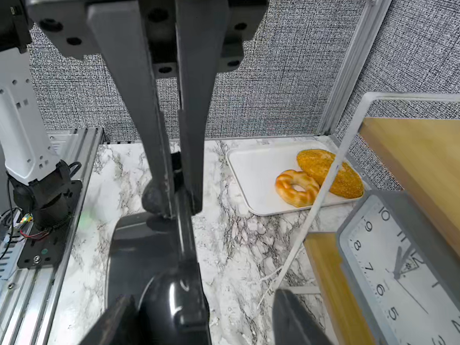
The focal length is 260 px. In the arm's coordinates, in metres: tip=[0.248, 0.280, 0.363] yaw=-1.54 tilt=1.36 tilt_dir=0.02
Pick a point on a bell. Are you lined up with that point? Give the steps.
Bell: at (172, 317)
Where the gripper would land if lowered vertically: (206, 308)
Error right in the picture ~ -0.012 m
Error up in the picture ~ -0.005 m
Picture right, in the arm's axes = (cos(yaw), sin(yaw)) = (cos(-1.54), sin(-1.54)) = (0.031, -1.000)
Picture up, in the arm's axes = (-sin(yaw), cos(yaw)) = (1.000, 0.031)
Move = error right * picture right + error up * picture up = -0.012 * (0.031, -1.000) + (-0.005) * (1.000, 0.031) = (-0.005, 0.012) m
Goal = tip + move = (0.248, 0.280) + (-0.005, 0.012) = (0.243, 0.292) m
Length of the move = sqrt((-0.005)**2 + 0.012**2) = 0.013 m
Lined up (within 0.02 m)? 0.013 < 0.02, so yes
